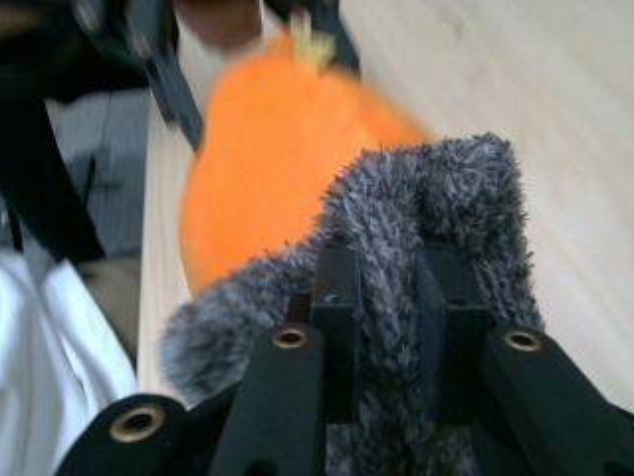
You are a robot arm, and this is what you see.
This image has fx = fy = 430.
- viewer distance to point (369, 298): 8.9 cm
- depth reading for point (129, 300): 33.1 cm
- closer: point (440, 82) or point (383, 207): Point (383, 207)
